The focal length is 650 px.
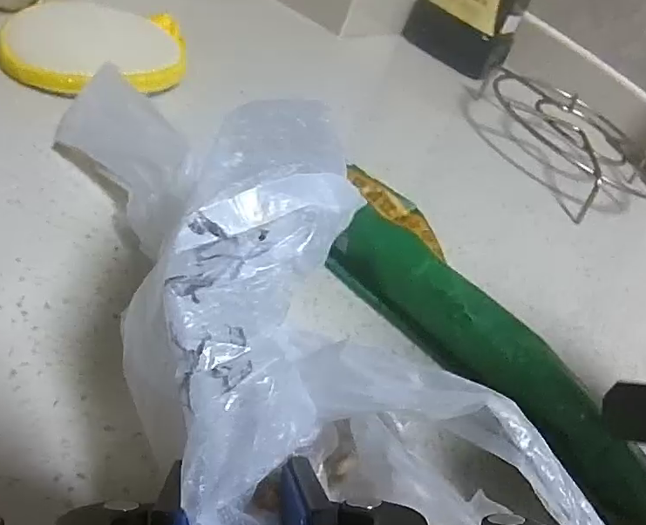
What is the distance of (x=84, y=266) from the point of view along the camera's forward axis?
222mm

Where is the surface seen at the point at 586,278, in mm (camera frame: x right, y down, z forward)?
(151, 7, 352)

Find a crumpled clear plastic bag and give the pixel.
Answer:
(244,302)

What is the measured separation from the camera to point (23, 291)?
0.203 meters

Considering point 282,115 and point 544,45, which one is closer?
point 282,115

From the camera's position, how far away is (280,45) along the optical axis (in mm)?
442

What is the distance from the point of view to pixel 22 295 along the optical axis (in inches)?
7.92

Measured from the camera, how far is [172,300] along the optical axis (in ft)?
0.397

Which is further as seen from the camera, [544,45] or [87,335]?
[544,45]

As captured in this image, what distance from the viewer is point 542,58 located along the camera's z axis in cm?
58.7

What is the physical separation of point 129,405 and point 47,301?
1.93 inches

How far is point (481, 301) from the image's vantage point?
0.242 meters

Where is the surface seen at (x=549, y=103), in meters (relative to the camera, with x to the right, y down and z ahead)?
(0.205, -0.144, 0.549)

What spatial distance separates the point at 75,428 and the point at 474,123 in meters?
0.369

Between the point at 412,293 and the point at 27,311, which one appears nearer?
the point at 27,311

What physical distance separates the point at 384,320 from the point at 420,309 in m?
0.019

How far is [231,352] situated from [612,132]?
0.550 metres

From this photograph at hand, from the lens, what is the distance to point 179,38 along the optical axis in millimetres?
366
